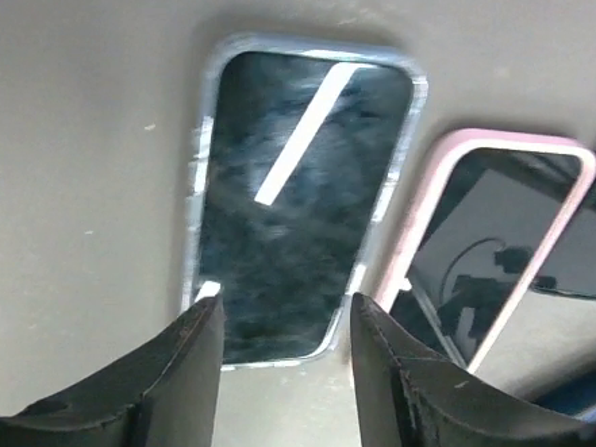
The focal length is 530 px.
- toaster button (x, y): No toaster button visible
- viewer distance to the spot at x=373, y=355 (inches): 4
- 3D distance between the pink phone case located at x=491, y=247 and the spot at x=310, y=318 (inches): 3
